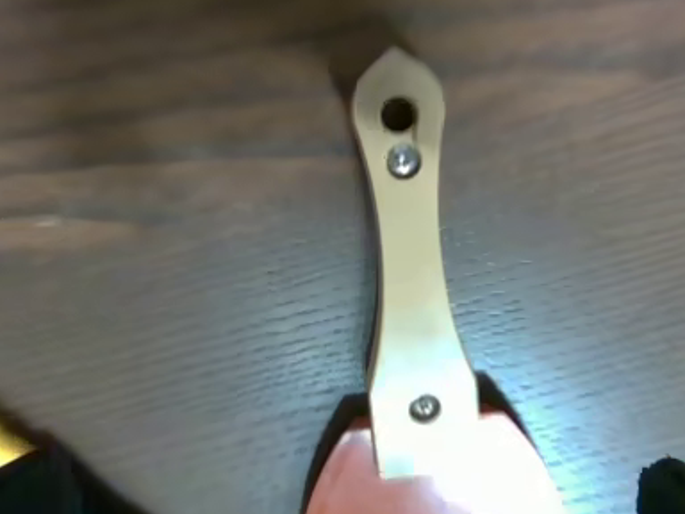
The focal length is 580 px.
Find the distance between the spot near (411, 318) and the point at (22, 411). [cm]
13.1 cm.

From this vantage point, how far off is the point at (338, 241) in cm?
18.0 cm.

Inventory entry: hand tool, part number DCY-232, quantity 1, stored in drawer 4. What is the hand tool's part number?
The hand tool's part number is DCY-232.

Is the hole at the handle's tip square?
No, it's round.

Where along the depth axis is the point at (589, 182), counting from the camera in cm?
17.8 cm.

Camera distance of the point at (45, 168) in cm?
17.3 cm.

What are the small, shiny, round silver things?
They look like screws or rivets.

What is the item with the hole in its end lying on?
A wood-grain surface

